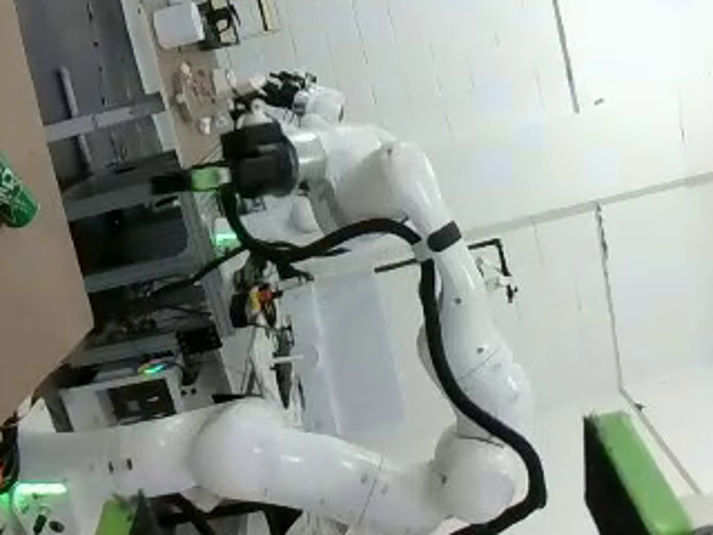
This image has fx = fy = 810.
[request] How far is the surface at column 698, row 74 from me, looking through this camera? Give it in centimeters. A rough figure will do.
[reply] The depth is 420 cm.
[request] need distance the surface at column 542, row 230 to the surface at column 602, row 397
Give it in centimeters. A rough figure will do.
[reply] I get 111 cm.
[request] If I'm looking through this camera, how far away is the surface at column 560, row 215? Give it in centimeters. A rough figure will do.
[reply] 448 cm from the camera.
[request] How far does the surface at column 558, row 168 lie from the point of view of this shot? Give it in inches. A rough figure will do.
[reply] It's 173 in away.
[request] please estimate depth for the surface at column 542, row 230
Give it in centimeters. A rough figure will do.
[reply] It's about 452 cm away.
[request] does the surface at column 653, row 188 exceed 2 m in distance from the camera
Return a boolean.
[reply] True
